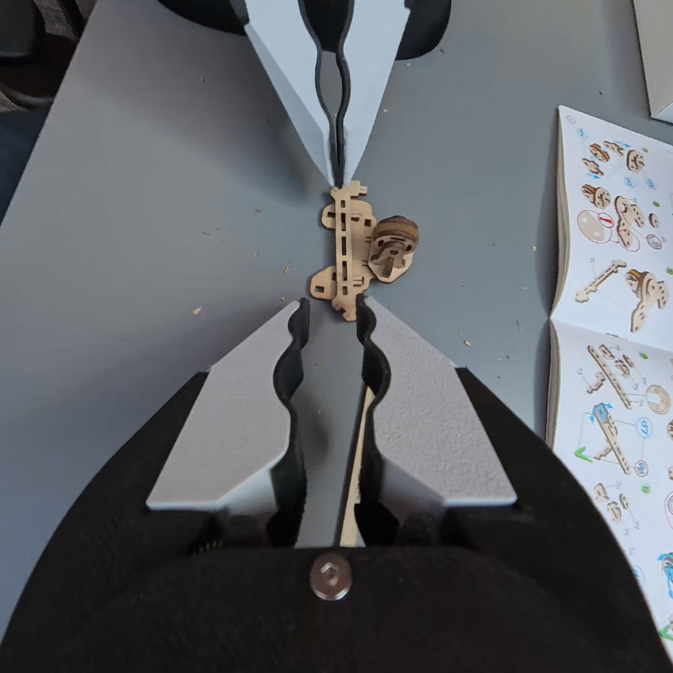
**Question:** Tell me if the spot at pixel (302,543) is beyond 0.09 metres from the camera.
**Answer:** Yes.

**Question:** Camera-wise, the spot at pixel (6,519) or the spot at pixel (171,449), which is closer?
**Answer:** The spot at pixel (171,449).

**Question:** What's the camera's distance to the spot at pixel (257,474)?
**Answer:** 0.068 metres.

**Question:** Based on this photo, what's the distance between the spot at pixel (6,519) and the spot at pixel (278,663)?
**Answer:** 0.144 metres.

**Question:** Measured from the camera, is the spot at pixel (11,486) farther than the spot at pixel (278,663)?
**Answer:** Yes.

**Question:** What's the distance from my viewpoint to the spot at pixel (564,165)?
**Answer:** 0.210 metres.

